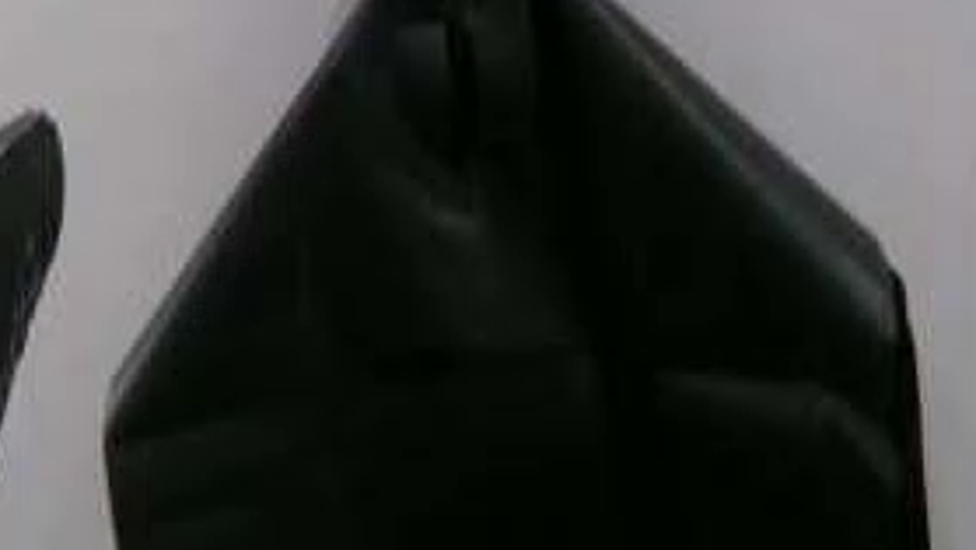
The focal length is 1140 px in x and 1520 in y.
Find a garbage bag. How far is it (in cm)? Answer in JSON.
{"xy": [512, 446], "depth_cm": 42.1}
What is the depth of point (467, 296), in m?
0.423
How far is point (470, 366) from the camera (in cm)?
42.3
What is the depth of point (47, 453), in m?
0.503
